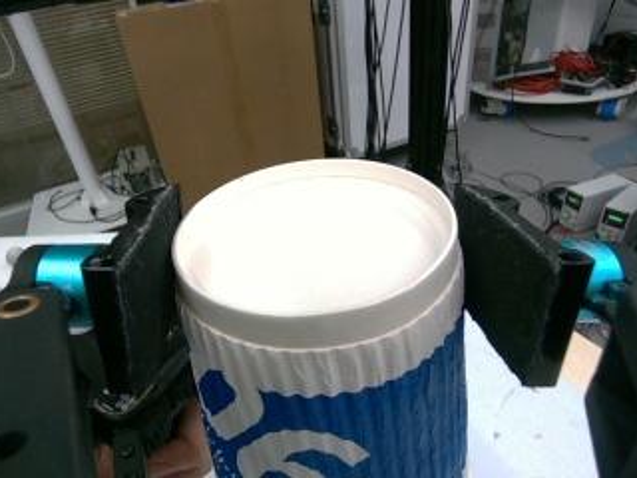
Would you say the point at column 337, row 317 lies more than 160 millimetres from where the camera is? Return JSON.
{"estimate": false}
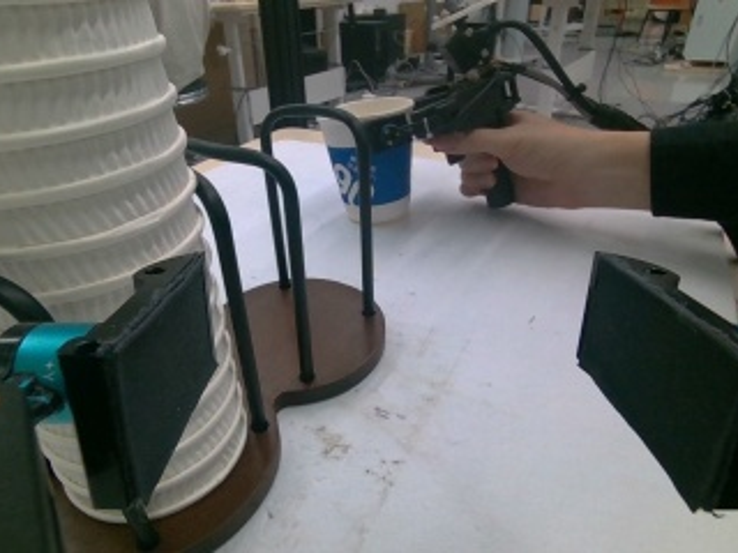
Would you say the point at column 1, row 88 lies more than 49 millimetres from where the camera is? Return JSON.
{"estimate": true}
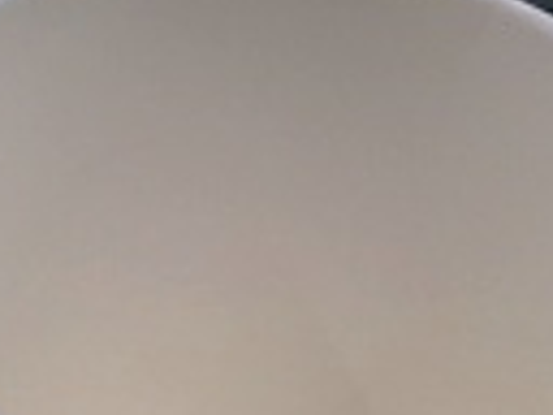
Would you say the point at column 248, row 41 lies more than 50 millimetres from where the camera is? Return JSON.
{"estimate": true}
